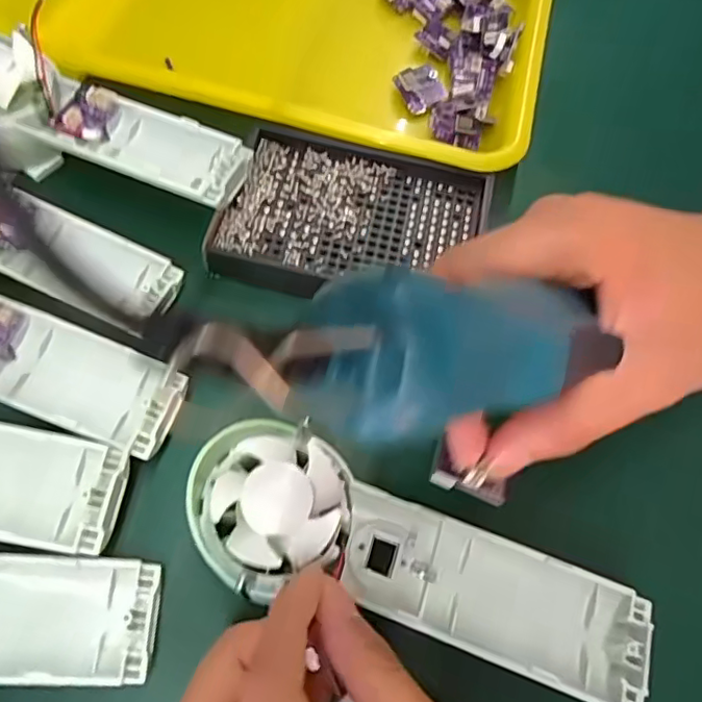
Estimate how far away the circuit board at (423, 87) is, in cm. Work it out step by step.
Edges: (410, 67), (431, 111)
Actual size ≈ 3.0 cm
Apparent size = √((431 - 410)² + (111 - 67)²) = 49 px
Focal length ≈ 600 px
Distance = focal length · actual size / apparent size = 600 · 3.0 / 49 = 36.7 cm
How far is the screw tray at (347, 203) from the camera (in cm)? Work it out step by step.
Edges: (242, 177), (479, 232)
Actual size ≈ 12.9 cm
Apparent size = √((479 - 242)² + (232 - 177)²) = 243 px
Distance = focal length · actual size / apparent size = 600 · 12.9 / 243 = 31.9 cm
